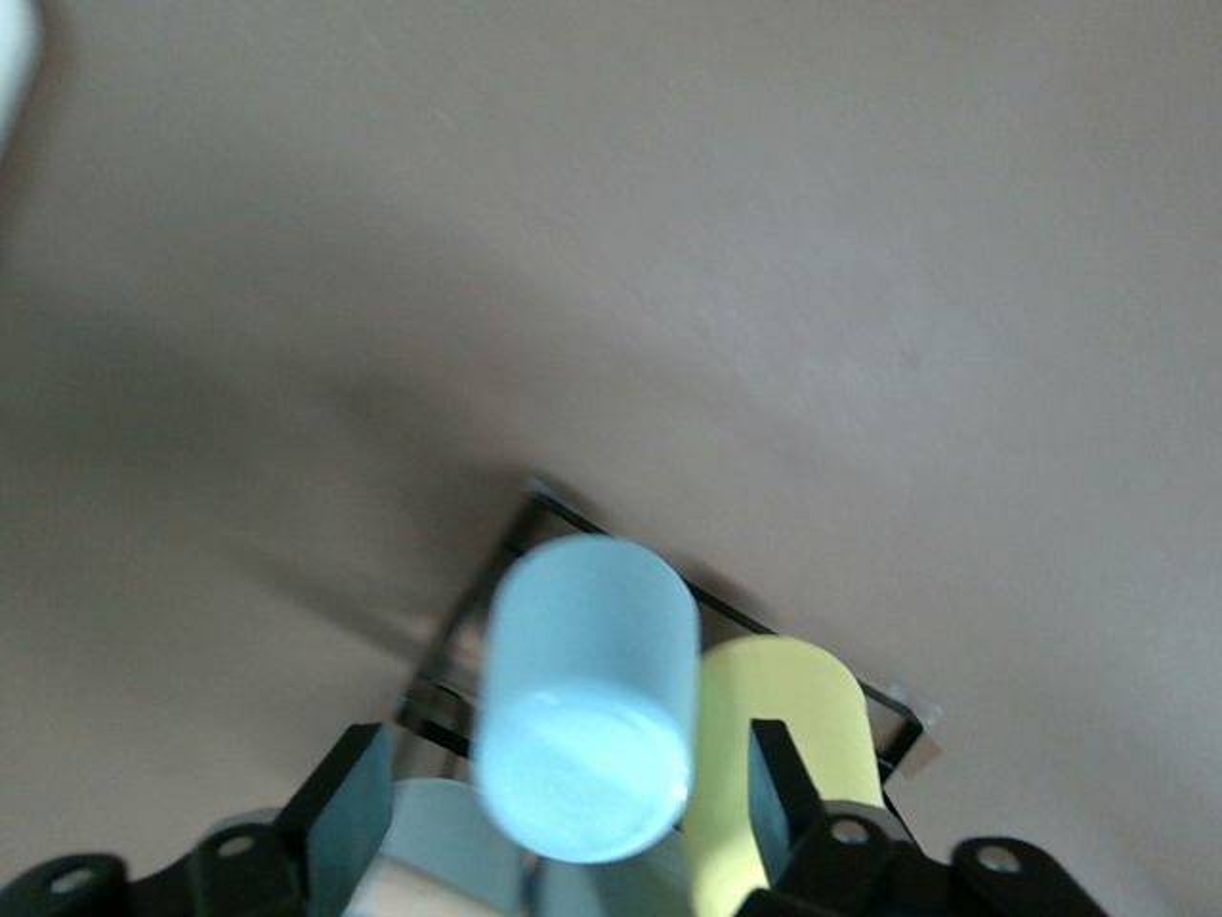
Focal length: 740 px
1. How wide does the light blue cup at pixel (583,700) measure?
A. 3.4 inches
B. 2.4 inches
B
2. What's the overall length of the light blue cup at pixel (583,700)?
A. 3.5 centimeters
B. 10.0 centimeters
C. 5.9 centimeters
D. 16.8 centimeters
B
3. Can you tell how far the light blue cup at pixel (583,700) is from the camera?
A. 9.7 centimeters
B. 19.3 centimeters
B
